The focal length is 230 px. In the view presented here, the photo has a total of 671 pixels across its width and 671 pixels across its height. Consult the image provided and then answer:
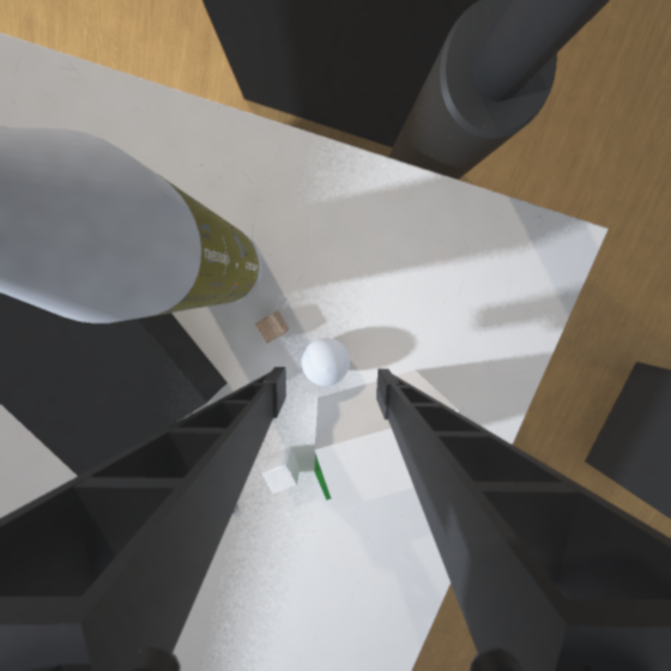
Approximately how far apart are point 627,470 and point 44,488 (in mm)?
1561

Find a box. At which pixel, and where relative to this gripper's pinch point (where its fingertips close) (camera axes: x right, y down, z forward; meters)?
(98,380), offset (-0.183, 0.006, 0.040)

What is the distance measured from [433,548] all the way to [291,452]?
0.719ft

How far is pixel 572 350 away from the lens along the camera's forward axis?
898mm

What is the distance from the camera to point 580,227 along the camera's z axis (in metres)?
0.22

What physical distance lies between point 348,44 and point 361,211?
52.7cm

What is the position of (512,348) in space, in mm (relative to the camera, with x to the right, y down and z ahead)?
(181, 13, 240)

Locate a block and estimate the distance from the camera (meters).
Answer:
(362, 443), 0.164 meters

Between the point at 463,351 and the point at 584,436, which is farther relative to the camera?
the point at 584,436

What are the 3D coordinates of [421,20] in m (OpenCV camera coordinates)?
(0.144, -0.527, 0.394)

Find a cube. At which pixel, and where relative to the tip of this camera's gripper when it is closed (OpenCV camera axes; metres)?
(272, 326), offset (-0.052, -0.037, 0.059)

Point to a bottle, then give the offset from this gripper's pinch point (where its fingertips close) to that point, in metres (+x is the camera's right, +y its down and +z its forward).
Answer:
[109, 234], offset (-0.066, -0.060, -0.074)

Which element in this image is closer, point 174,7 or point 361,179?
point 361,179

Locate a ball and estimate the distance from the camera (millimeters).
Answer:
[326,362], 190 millimeters

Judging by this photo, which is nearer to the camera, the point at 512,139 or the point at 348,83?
the point at 348,83

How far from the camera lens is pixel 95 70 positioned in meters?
0.18

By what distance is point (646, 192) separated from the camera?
79.4 centimetres

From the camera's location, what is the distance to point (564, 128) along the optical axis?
0.74 meters

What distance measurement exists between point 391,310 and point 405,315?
1.5 centimetres

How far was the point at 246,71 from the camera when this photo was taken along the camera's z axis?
1.924 ft

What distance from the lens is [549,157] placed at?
2.486 ft

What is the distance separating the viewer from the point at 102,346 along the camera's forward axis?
0.589ft
